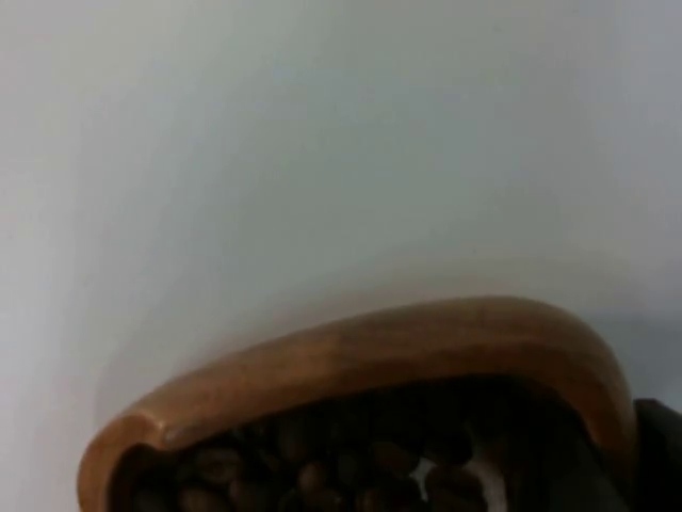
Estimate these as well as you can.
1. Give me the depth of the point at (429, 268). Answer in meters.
0.120
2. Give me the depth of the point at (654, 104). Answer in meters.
0.113
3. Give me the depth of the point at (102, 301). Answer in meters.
0.122
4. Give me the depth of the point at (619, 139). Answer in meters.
0.114
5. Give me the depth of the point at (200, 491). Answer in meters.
0.113
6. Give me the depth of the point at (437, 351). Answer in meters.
0.102
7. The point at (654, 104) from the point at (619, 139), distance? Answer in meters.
0.008
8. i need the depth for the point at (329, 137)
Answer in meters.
0.115
